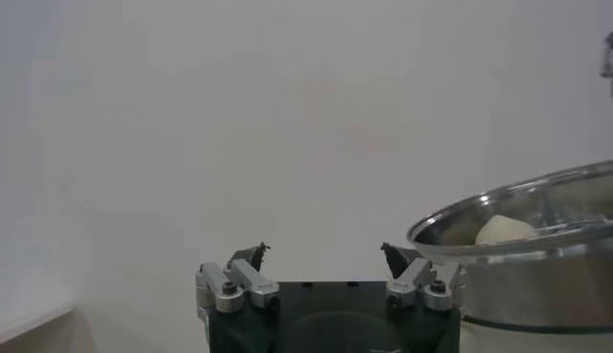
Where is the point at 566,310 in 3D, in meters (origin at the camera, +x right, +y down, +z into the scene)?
(0.191, 0.098, 0.230)

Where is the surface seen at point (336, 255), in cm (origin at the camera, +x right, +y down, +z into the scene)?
(6.0, 16.3, 66.4)

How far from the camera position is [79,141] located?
658mm

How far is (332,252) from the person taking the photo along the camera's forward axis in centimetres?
66.4

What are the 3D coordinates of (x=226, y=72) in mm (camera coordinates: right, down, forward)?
(-171, -220, 657)

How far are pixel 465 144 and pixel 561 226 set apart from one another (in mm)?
284

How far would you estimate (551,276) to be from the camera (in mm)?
233

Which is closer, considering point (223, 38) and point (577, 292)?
point (577, 292)

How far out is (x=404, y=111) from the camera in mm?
663

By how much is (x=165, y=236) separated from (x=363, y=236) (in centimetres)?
41.9

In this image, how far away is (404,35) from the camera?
2.158 feet

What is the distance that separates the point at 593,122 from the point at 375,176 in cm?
47.1

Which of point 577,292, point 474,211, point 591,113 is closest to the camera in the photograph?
point 577,292

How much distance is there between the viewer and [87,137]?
25.92 inches

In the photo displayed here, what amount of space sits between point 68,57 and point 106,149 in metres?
0.21

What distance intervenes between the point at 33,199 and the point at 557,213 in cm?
94.9

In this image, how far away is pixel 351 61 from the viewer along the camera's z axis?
0.66 meters

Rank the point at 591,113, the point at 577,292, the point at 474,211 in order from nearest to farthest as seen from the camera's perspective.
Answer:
the point at 577,292
the point at 474,211
the point at 591,113

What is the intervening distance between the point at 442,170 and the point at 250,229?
42.3cm

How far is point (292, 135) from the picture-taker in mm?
660

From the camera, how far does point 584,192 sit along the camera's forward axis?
0.41 metres

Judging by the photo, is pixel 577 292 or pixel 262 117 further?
pixel 262 117

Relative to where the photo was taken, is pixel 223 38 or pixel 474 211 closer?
pixel 474 211
